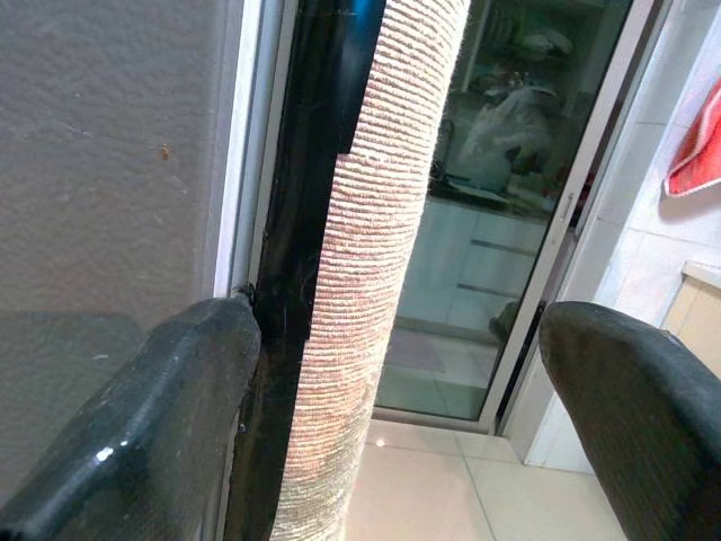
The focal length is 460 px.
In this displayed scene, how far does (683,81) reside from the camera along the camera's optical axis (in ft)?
3.520

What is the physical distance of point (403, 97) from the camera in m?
0.088

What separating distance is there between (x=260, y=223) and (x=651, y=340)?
7.3cm

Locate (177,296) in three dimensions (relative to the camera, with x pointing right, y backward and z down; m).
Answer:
(-0.043, -0.104, 0.006)

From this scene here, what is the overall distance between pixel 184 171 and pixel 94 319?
4.1 cm

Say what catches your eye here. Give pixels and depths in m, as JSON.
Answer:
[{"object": "black edge strip", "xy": [303, 227], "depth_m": 0.087}]

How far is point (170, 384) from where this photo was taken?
6.4 centimetres

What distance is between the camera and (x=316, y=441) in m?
0.113

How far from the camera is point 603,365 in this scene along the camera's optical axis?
7.8 centimetres

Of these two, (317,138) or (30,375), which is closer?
(317,138)

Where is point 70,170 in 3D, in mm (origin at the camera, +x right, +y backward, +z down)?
(-58, -90, -19)

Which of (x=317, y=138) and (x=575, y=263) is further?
(x=575, y=263)

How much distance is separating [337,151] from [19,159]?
62 mm

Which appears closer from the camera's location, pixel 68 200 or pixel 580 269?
pixel 68 200

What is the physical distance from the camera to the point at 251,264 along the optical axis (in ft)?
0.329

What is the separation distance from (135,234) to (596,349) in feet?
0.303

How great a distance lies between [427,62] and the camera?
0.292 ft

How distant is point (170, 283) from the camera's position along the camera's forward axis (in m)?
0.103
